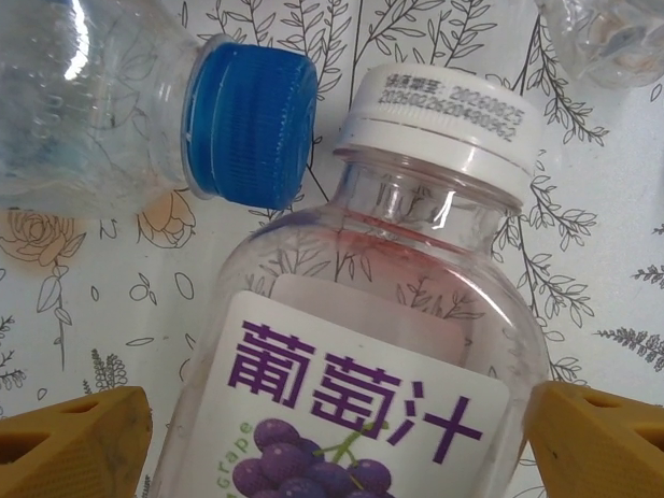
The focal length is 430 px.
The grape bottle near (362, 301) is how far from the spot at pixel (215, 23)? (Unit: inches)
3.5 inches

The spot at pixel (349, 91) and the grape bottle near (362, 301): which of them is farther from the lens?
the spot at pixel (349, 91)

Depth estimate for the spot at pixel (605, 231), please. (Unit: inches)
4.4 inches

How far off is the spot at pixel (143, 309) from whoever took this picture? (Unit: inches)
4.8 inches

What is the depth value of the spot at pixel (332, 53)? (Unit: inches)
4.4 inches

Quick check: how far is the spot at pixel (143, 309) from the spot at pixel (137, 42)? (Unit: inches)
2.8 inches

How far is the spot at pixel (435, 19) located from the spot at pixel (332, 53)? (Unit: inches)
1.1 inches

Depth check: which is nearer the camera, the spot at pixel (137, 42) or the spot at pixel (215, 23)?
the spot at pixel (137, 42)

